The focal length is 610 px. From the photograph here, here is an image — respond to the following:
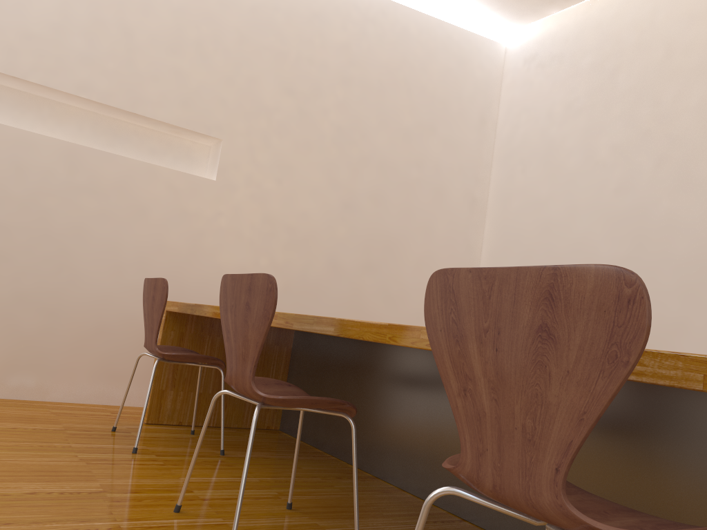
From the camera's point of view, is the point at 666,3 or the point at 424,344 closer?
the point at 424,344

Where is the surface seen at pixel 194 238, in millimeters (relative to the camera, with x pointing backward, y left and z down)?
(-3658, 951, -159)

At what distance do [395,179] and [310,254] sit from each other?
89cm

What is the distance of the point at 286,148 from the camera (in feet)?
13.1

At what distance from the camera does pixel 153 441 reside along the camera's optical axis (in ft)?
8.65

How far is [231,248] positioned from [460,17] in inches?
109

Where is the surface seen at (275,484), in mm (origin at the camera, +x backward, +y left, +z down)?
(-2208, 283, 793)

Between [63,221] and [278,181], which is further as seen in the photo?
[278,181]

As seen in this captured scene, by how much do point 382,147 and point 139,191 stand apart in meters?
1.75

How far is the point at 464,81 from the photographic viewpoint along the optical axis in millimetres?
4834

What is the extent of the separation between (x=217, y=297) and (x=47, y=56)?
63.1 inches

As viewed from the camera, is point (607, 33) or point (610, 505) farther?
point (607, 33)

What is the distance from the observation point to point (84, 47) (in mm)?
3357

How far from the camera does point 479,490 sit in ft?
2.89

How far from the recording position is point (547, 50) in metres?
4.69

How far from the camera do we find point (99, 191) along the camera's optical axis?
3383mm

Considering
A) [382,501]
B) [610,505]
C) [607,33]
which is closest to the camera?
[610,505]

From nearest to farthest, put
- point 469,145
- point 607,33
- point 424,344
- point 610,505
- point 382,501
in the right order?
point 610,505
point 424,344
point 382,501
point 607,33
point 469,145

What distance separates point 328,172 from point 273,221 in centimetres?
54

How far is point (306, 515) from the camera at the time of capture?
6.22 feet

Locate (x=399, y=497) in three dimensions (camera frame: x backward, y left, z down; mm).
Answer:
(-2288, -172, 868)

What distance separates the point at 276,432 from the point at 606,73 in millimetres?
3201

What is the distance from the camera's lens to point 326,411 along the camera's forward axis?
1.70 metres
